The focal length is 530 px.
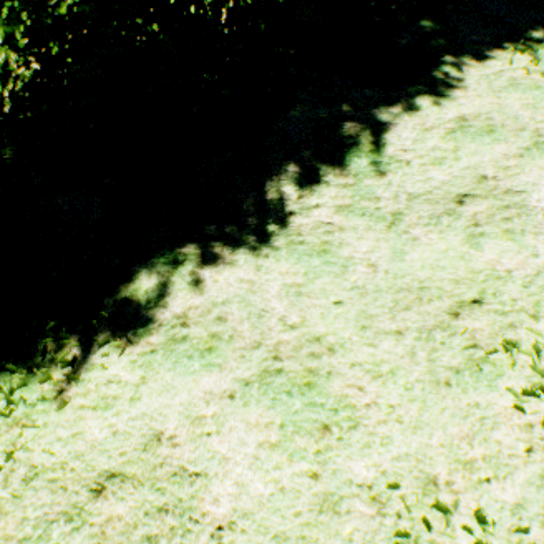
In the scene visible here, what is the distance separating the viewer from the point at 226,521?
9.73 feet

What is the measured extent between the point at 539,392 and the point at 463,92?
4002 mm

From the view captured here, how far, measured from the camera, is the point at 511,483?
3400mm

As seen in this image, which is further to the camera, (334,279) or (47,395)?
(334,279)

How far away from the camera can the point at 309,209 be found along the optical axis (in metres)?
5.09

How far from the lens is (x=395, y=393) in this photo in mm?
3761

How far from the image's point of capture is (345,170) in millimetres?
5492

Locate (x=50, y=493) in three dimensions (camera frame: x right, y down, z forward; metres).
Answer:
(-1.27, 1.25, 3.00)

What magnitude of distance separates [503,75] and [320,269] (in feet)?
14.1

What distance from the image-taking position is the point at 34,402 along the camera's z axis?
134 inches

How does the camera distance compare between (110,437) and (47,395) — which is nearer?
(110,437)

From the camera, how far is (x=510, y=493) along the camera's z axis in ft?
11.0

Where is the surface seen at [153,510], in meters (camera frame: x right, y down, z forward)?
(-0.67, 1.28, 2.98)

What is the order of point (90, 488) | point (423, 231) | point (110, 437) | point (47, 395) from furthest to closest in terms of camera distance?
1. point (423, 231)
2. point (47, 395)
3. point (110, 437)
4. point (90, 488)

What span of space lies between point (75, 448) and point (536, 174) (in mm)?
4799

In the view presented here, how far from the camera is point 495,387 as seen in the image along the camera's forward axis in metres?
3.94

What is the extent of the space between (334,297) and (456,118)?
9.86ft

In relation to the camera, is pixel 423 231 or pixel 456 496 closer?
pixel 456 496

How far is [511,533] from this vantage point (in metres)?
3.22

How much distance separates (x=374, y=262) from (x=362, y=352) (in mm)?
980

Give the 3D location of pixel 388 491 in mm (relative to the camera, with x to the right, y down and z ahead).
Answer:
(600, 1181, 3238)

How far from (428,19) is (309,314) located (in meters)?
6.51

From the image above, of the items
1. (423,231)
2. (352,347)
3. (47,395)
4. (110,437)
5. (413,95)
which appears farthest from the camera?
(413,95)
